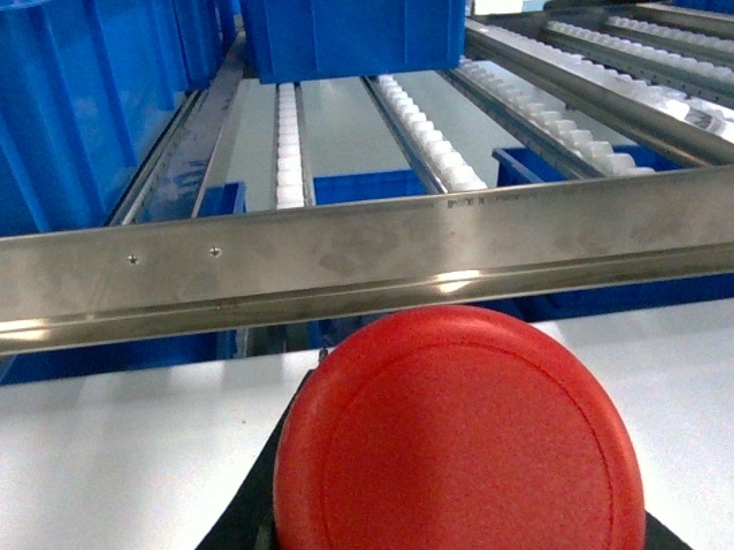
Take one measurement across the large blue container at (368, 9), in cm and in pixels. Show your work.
True span ≈ 31.3 cm
Edges: (245, 20), (464, 2)
Span in pixels = sqrt((464 - 245)^2 + (20 - 2)^2) = 220 px
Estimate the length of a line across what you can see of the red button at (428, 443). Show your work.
True span ≈ 4.1 cm
Edges: (280, 443), (631, 443)
Span in pixels = 631 - 280 = 351 px
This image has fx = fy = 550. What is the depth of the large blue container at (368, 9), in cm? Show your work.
Depth = focal length * true span / span in pixels = 550 * 31.3 / 220 = 78.2 cm
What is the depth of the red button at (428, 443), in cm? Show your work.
Depth = focal length * true span / span in pixels = 550 * 4.1 / 351 = 6.4 cm
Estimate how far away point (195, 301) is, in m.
0.40
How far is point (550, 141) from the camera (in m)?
0.59
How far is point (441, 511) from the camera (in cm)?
6.1
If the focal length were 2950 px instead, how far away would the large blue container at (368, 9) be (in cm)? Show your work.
Depth = focal length * true span / span in pixels = 2950 * 31.3 / 220 = 419.7 cm
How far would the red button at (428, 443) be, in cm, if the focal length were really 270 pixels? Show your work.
Depth = focal length * true span / span in pixels = 270 * 4.1 / 351 = 3.2 cm
